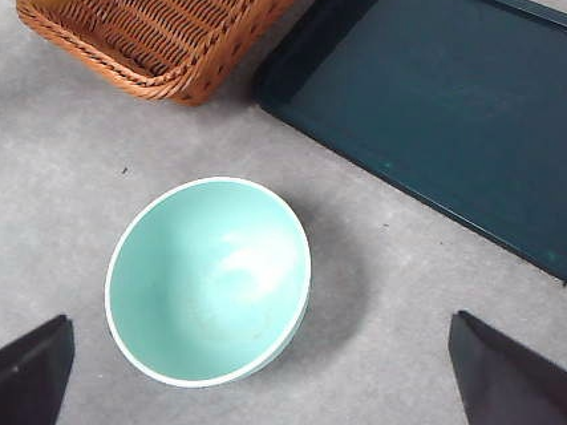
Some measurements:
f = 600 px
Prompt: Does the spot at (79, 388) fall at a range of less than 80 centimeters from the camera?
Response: Yes.

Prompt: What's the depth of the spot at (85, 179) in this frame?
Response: 45.0 centimeters.

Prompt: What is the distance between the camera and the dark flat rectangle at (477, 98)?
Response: 39.7 centimeters.

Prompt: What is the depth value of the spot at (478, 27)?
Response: 42.0 centimeters.

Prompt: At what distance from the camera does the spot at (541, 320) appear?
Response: 33.5 centimeters.

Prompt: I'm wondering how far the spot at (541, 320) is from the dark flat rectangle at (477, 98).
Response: 14.8 centimeters.

